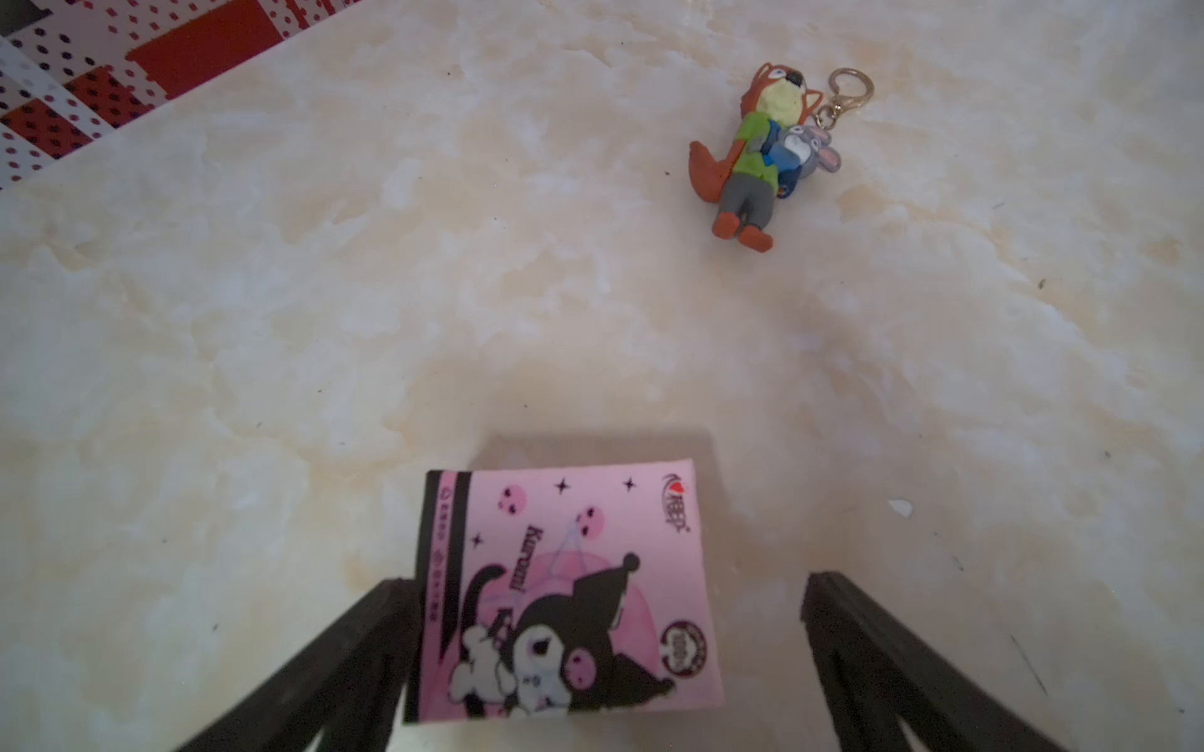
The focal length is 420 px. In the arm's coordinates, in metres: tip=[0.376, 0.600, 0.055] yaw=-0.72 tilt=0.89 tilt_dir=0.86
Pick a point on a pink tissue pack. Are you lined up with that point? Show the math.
Pink tissue pack: at (563, 593)
Spot straight below the gripper: (606, 610)
Error right in the picture ≈ -0.010 m
Error up in the picture ≈ 0.004 m
Picture right, in the arm's axes = (cos(yaw), sin(yaw)) = (cos(-0.72), sin(-0.72)) = (0.752, -0.659)
Picture up, in the arm's axes = (-sin(yaw), cos(yaw)) = (0.659, 0.752)
Move = error right × picture right + error up × picture up = -0.010 × (0.752, -0.659) + 0.004 × (0.659, 0.752) = (-0.005, 0.010) m
Goal = tip + move = (0.376, 0.600) + (-0.005, 0.010) = (0.371, 0.610) m
Length of the move = √((-0.005)² + 0.010²) = 0.011 m
Lined up (within 0.02 m)? 0.011 < 0.02, so yes
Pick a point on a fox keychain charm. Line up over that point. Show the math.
Fox keychain charm: at (757, 156)
Spot straight below the gripper: (606, 610)
Error right in the picture ≈ 0.055 m
Error up in the picture ≈ 0.142 m
Picture right, in the arm's axes = (cos(yaw), sin(yaw)) = (cos(-0.72), sin(-0.72)) = (0.752, -0.659)
Picture up, in the arm's axes = (-sin(yaw), cos(yaw)) = (0.659, 0.752)
Move = error right × picture right + error up × picture up = 0.055 × (0.752, -0.659) + 0.142 × (0.659, 0.752) = (0.135, 0.071) m
Goal = tip + move = (0.376, 0.600) + (0.135, 0.071) = (0.511, 0.671) m
Length of the move = √(0.135² + 0.071²) = 0.153 m
Lined up before the move (within 0.02 m)? 0.153 ≥ 0.02, so no
